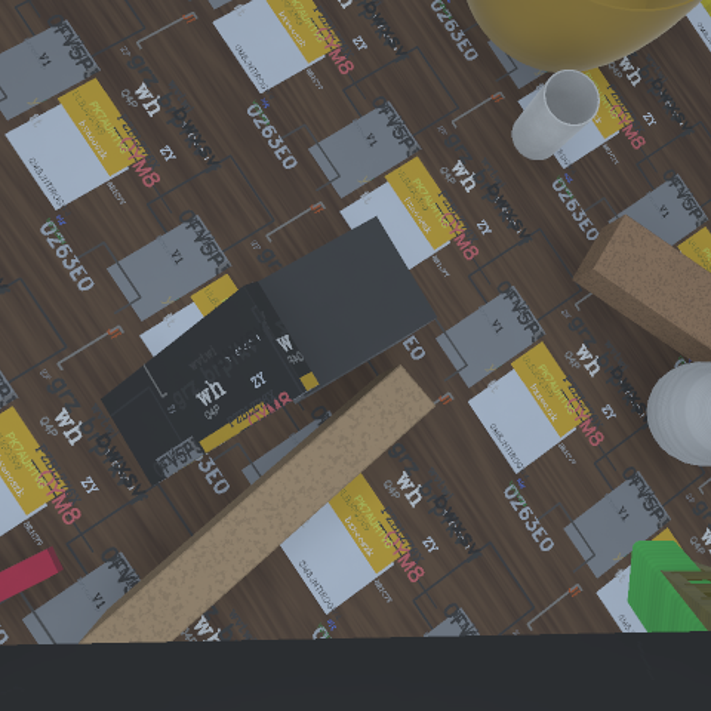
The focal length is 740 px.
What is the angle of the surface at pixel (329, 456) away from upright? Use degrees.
90
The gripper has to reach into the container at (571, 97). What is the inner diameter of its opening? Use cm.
3
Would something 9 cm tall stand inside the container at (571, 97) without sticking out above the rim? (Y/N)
N
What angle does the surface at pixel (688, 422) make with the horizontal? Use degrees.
49
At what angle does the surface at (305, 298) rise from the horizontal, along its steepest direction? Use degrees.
0
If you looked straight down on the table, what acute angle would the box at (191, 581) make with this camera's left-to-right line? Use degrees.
41
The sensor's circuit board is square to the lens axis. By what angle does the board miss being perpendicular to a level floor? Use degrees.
80
